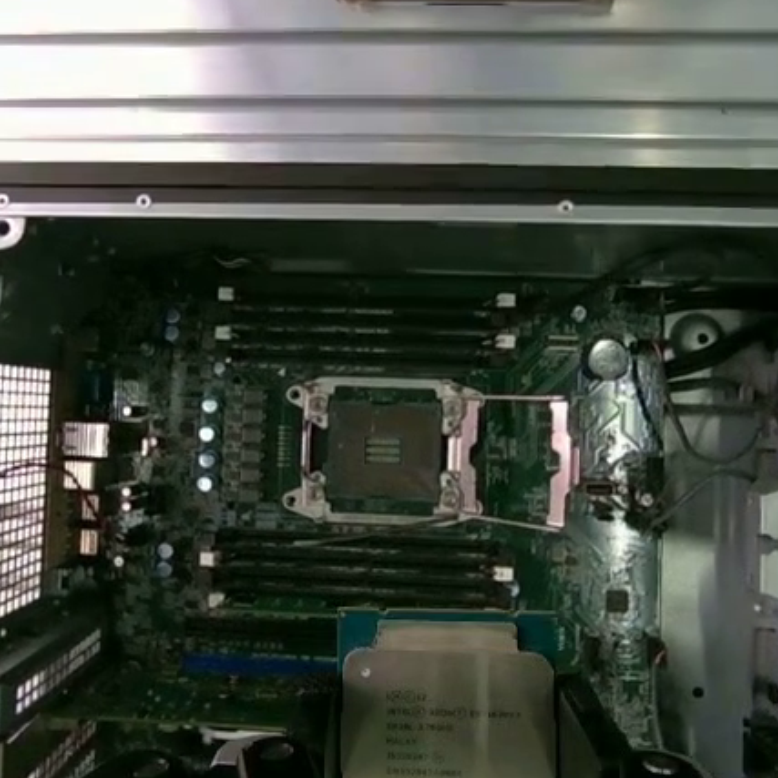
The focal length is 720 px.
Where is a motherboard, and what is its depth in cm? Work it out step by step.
Pixel: (339, 449)
Opposite edges: (100, 498), (656, 502)
Span in pixels = sqrt((656 - 100)^2 + (502 - 498)^2) = 556 px
Real span: about 28.5 cm
Distance = focal length * real span / span in pixels = 720 * 28.5 / 556 = 36.9 cm
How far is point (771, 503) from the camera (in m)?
0.28
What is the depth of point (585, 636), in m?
0.36
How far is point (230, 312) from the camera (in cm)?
37.3
